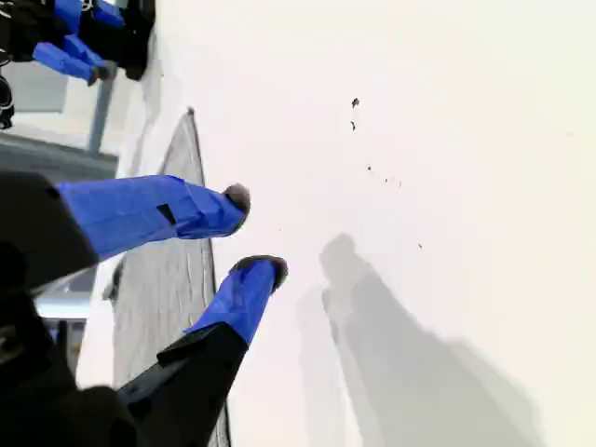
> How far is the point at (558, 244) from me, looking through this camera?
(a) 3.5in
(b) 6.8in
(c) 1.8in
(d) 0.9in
a
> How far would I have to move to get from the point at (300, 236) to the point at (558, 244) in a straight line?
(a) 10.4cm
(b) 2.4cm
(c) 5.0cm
a
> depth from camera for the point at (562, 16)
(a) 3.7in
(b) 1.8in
a
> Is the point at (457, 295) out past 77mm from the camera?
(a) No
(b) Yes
b
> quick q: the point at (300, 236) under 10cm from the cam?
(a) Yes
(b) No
b
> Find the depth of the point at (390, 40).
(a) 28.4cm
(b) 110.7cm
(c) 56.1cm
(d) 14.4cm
d
